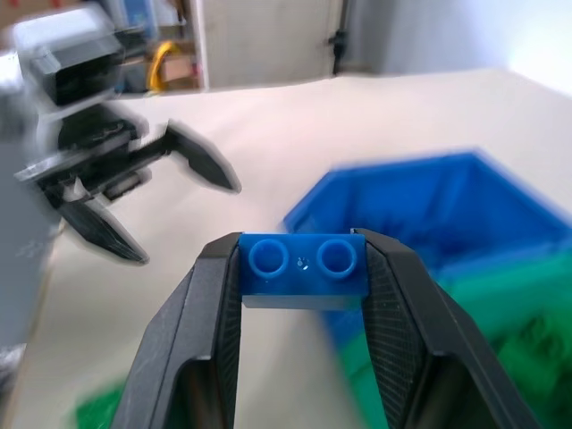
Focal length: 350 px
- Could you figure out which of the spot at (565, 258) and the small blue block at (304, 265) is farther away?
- The spot at (565, 258)
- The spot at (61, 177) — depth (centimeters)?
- ~21.8 centimeters
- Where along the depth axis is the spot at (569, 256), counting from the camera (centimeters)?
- ~20.7 centimeters
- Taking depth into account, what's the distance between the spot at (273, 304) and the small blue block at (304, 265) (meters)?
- ~0.015 meters
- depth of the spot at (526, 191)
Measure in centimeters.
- ~25.8 centimeters
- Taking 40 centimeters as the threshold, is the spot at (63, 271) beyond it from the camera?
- No
